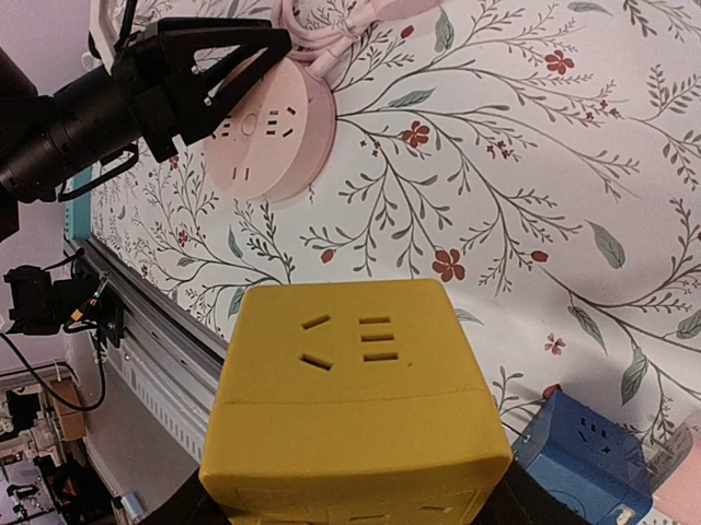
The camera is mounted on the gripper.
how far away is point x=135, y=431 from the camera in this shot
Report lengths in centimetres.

Looks like 44 centimetres.

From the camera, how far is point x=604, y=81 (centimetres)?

Somewhere near 14 centimetres.

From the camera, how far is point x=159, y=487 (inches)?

The depth is 17 inches.

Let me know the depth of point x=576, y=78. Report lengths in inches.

Its depth is about 6 inches.

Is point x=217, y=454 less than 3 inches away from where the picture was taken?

yes

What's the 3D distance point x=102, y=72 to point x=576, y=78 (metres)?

About 0.26 metres apart.

